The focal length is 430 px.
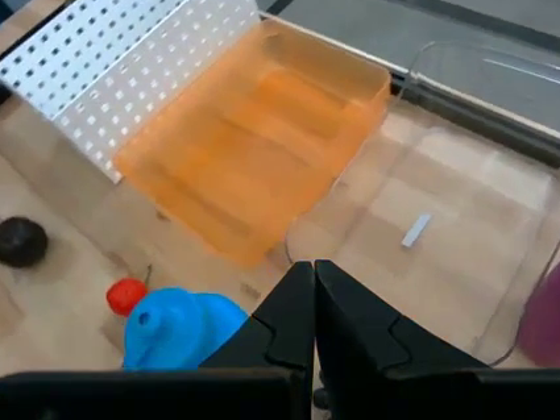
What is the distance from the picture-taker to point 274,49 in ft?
1.76

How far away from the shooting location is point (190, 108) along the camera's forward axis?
1.645 ft

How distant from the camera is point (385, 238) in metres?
0.42

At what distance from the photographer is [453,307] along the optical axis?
1.227 ft

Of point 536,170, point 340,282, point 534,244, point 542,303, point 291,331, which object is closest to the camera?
point 291,331

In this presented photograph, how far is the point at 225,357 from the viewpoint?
0.201 feet

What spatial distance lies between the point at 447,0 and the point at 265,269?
5.942ft

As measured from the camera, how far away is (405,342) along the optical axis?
0.07 meters

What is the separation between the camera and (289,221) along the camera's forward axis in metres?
0.45

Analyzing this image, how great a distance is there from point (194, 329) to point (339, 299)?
0.16 metres

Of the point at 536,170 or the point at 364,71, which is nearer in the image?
the point at 536,170

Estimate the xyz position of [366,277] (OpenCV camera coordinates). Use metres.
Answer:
(0.082, 0.063, 0.403)

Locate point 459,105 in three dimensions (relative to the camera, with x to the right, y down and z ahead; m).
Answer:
(0.192, -0.112, 0.459)

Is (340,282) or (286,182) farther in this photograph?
(286,182)

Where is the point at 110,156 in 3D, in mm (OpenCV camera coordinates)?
(-194, -62, 489)

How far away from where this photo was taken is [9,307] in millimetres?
468

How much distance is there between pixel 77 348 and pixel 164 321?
0.888ft

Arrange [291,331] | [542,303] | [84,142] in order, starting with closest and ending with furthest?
1. [291,331]
2. [542,303]
3. [84,142]

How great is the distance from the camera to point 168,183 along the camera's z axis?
506 mm

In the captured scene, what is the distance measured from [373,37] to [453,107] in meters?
1.46

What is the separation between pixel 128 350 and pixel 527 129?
16.25 inches

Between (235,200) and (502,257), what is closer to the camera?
(502,257)

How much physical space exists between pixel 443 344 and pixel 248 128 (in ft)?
1.55
